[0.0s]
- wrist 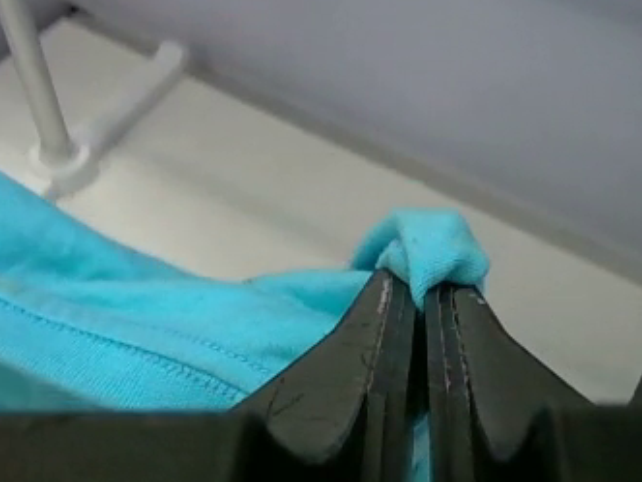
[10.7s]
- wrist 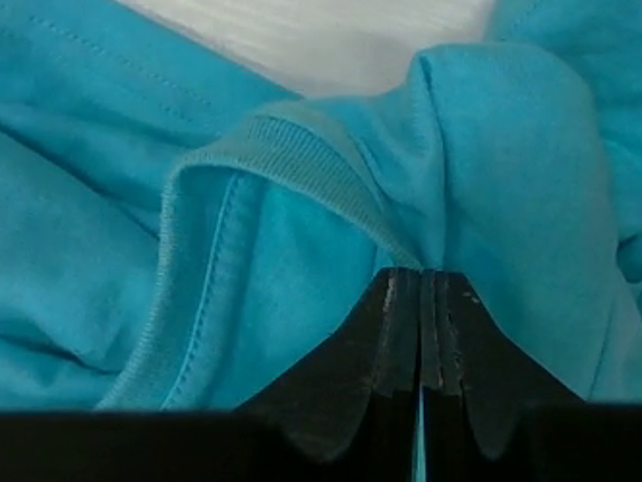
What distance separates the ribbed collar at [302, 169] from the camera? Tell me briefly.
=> It's roughly 15.0 centimetres from the lens.
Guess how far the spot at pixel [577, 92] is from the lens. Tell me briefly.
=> Approximately 16.4 centimetres.
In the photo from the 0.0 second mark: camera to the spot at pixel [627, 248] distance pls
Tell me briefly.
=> About 70.6 centimetres.
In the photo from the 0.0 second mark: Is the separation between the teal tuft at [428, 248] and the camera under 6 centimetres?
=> No.
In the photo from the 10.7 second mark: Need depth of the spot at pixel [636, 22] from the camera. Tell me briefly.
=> Maybe 16.6 centimetres.
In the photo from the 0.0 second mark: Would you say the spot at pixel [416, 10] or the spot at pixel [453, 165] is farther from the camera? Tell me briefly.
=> The more distant is the spot at pixel [453, 165].
